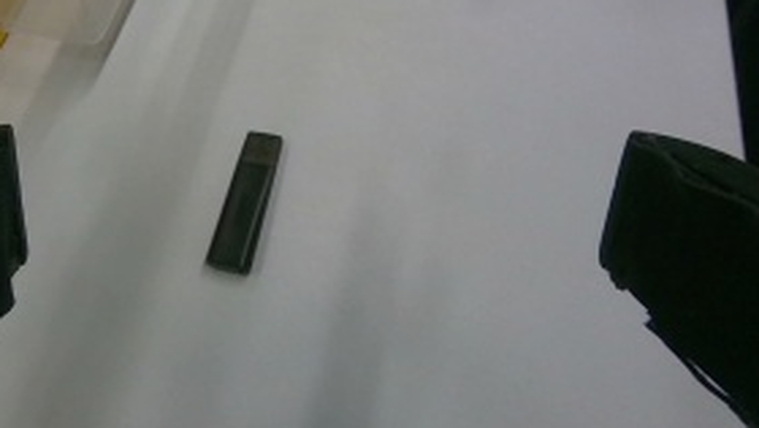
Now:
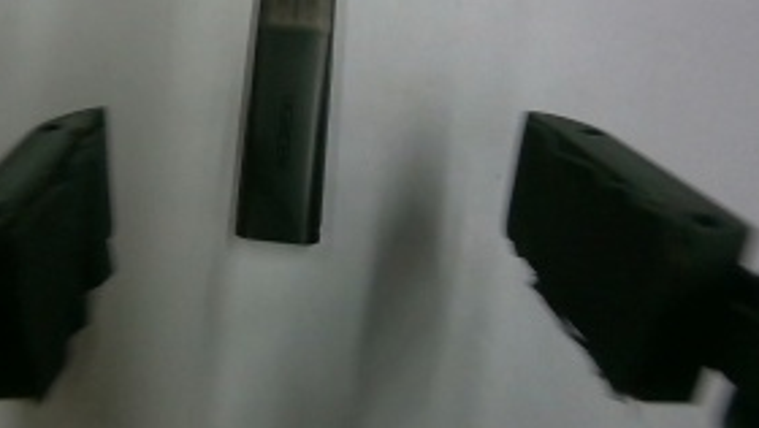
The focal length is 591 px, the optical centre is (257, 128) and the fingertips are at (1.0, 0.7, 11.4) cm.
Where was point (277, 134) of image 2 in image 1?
[237, 209]
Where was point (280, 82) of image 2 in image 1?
[244, 186]
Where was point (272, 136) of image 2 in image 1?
[234, 210]
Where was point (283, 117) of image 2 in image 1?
[241, 203]
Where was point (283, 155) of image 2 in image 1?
[238, 219]
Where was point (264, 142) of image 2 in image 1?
[230, 213]
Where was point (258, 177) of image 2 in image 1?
[223, 230]
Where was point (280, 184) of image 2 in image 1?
[234, 234]
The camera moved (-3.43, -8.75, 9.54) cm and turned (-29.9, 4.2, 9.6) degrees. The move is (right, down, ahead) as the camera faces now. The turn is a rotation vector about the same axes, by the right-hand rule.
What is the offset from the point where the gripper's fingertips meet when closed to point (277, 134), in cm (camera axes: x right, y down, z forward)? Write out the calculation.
Match in image 1: (237, 209)
Lens distortion: small
Corrected for the turn = (237, 209) rotated by (29.9, -4.2, -9.6) degrees = (177, -104)
Disparity in y = -104 - 134 = -238 px
Pixels from centre = -104 - 128 = -232 px
Depth = (focal length * move down - pixels from centre * move ahead) / disparity = (591 * (-8.75) - (-232) * 9.54) / (-238) = (-5171.25 - (-2213.28)) / (-238) = -2957.97 / (-238) = 12.4 cm
Right of the camera = (x - centre x) * depth / focal length = (277 - 257) * 12.4 / 591 = 0.4 cm
Down from the camera = (y - centre y) * depth / focal length = (134 - 128) * 12.4 / 591 = 0.1 cm
Offset = (right, down, depth) - fingertips = (0.4, 0.1, 12.4) - (1.0, 0.7, 11.4) = (-0.6, -0.6, 1.0) cm
Would closing now pinch that exact spot? maybe
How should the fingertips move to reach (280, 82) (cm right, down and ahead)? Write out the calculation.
Match in image 1: (244, 186)
Lens distortion: small
Corrected for the turn = (244, 186) rotated by (29.9, -4.2, -9.6) degrees = (179, -132)
Disparity in y = -132 - 82 = -214 px
Pixels from centre = -132 - 128 = -260 px
Depth = (focal length * move down - pixels from centre * move ahead) / disparity = (591 * (-8.75) - (-260) * 9.54) / (-214) = (-5171.25 - (-2480.4)) / (-214) = -2690.85 / (-214) = 12.6 cm
Right of the camera = (x - centre x) * depth / focal length = (280 - 257) * 12.6 / 591 = 0.5 cm
Down from the camera = (y - centre y) * depth / focal length = (82 - 128) * 12.6 / 591 = -1.0 cm
Offset = (right, down, depth) - fingertips = (0.5, -1.0, 12.6) - (1.0, 0.7, 11.4) = (-0.5, -1.7, 1.2) cm
Would closing now pinch that exact spot? no
